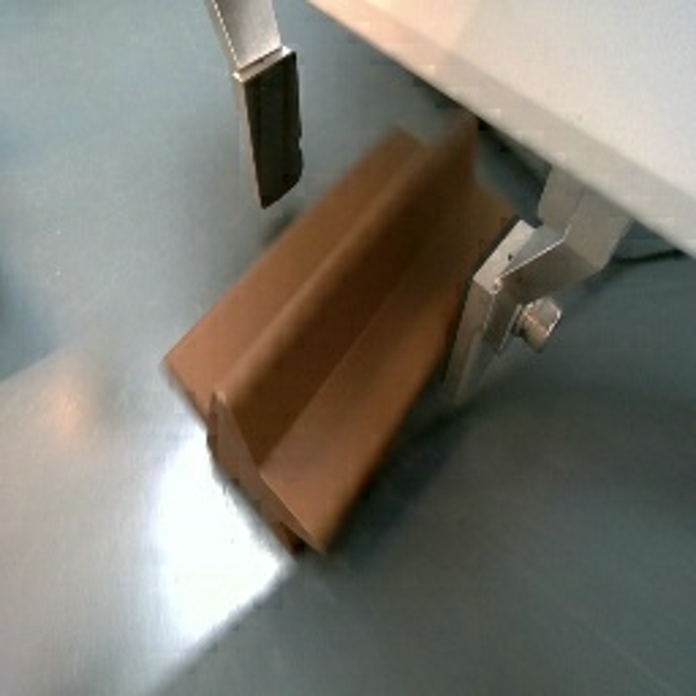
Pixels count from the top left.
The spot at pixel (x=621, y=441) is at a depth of 100 millimetres.
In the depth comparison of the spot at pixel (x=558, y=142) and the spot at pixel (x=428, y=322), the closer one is the spot at pixel (x=558, y=142).
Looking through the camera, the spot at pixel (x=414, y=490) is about 113 millimetres away.
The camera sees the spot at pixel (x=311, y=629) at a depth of 93 millimetres.
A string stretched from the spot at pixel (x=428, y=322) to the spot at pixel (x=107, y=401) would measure 105 millimetres.
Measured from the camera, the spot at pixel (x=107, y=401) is 138 millimetres away.
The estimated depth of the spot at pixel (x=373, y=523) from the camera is 109 millimetres.
